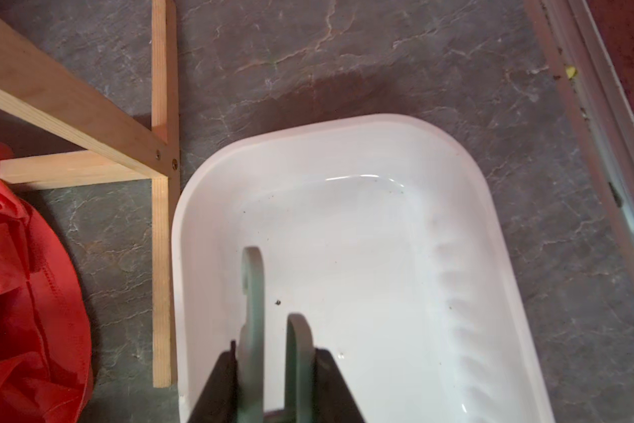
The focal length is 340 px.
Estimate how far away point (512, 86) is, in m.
0.244
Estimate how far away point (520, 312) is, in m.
0.155
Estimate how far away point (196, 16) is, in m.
0.289
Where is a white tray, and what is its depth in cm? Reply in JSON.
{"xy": [359, 201], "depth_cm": 23.1}
